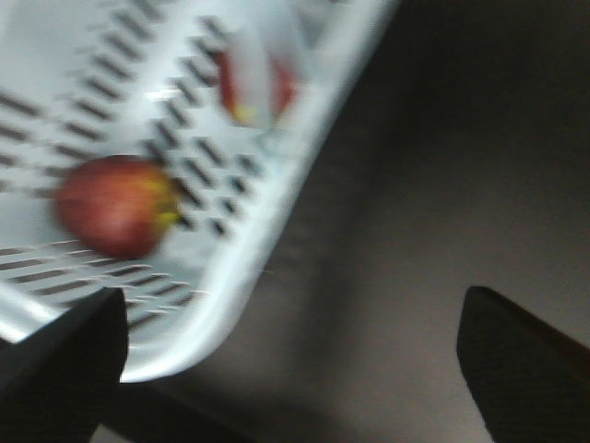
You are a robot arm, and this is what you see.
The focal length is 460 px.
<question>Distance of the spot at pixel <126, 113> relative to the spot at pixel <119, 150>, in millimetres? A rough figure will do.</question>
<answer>28 millimetres</answer>
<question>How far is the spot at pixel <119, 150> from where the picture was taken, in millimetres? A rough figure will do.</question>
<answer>340 millimetres</answer>
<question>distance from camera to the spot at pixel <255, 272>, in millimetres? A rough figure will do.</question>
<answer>353 millimetres</answer>
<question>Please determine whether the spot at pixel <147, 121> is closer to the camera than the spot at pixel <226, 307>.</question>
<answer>no</answer>
